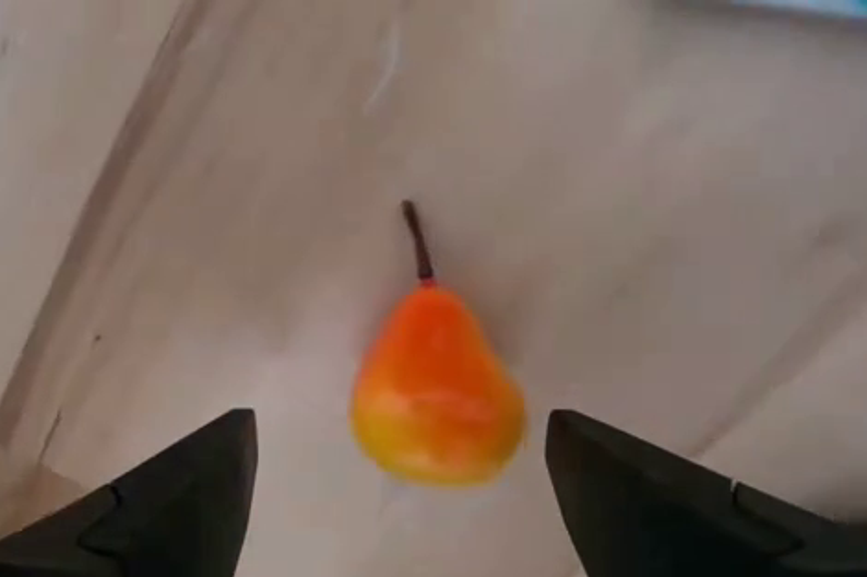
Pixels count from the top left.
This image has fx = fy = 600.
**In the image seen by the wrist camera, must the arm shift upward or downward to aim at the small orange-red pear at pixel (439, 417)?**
up

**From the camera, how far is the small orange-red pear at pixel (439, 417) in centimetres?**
9.5 centimeters

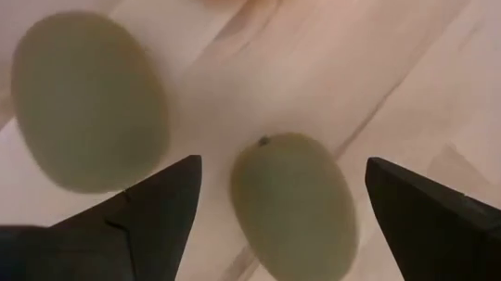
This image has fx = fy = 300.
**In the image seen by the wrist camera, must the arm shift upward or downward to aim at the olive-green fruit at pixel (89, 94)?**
up

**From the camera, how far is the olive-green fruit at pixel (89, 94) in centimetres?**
10.8 centimeters

